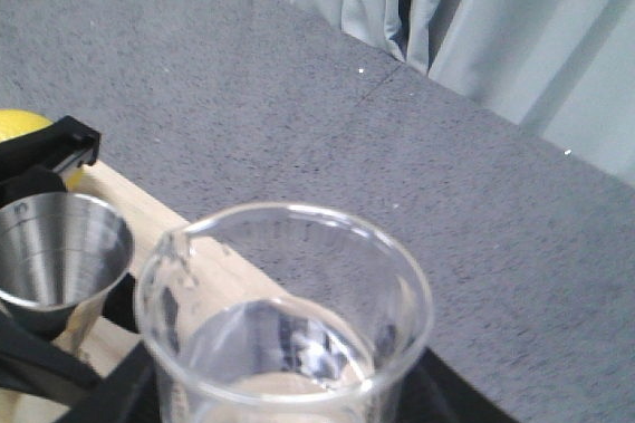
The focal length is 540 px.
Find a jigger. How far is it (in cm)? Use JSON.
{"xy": [53, 251], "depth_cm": 18.8}
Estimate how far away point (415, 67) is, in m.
0.569
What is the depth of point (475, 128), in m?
0.526
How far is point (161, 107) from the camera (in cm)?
46.3
